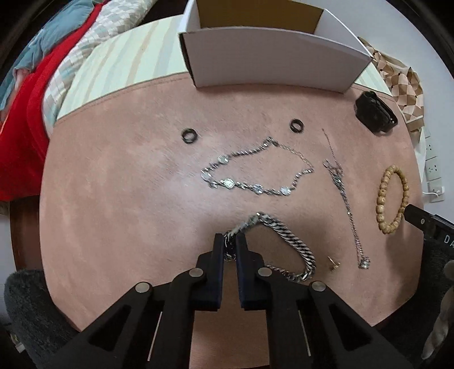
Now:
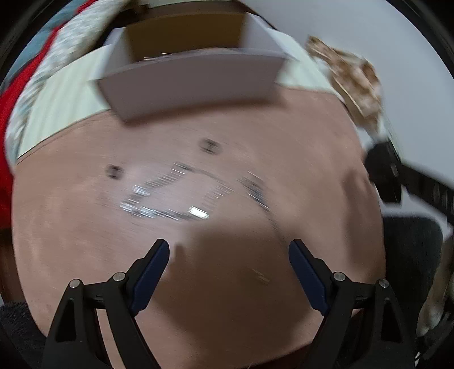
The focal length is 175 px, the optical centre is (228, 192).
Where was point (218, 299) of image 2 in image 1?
hidden
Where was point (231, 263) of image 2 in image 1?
[306, 247]
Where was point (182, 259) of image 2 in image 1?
[257, 238]
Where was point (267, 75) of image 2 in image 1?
[346, 67]
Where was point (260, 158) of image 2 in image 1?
[339, 144]
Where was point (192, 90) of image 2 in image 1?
[278, 67]
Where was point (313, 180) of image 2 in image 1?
[379, 175]
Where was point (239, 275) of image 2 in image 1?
[311, 260]
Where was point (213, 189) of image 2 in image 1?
[297, 167]
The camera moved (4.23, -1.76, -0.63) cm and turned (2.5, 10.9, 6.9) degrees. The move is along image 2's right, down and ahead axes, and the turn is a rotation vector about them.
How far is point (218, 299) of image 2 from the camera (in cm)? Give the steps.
Match in image 1: hidden, so can't triangulate
Depth by eye ≈ 13.6 cm
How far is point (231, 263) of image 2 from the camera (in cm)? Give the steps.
Match in image 1: (306, 247)
Lens distortion: too large to triangulate
Depth by eye ≈ 14.5 cm
